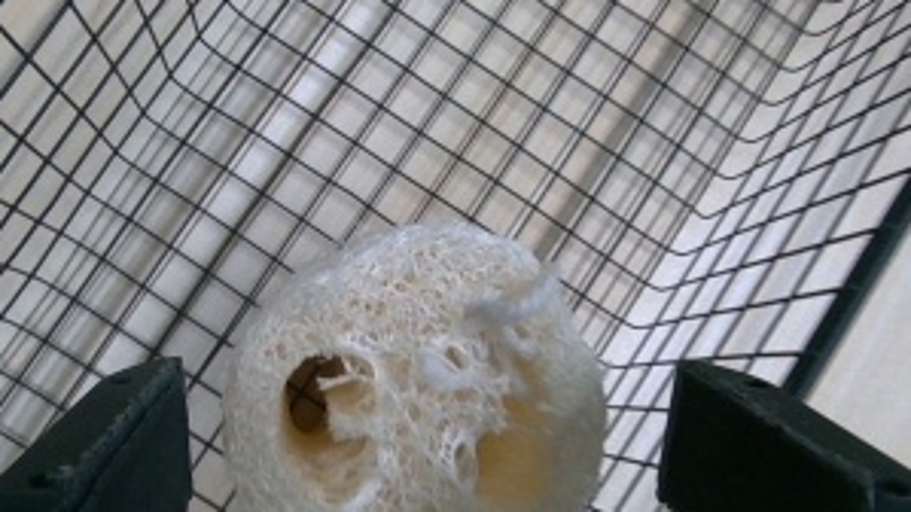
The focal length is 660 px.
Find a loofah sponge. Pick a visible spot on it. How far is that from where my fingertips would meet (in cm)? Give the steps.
Where the fingertips would meet: pixel (425, 400), depth ≈ 11.4 cm
Loofah sponge: pixel (415, 406), depth ≈ 10.3 cm
Forward = object depth - fingertip depth = 10.3 - 11.4 = -1.1 cm
Right of the fingertips ≈ -0.2 cm
Down from the fingertips ≈ 0.0 cm
Distance = sqrt(forward^2 + right^2 + down^2) = sqrt((-1.1)^2 + (-0.2)^2 + 0.0^2) = 1.1 cm
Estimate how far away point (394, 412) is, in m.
0.10
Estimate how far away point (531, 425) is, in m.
0.10
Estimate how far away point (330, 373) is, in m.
0.11
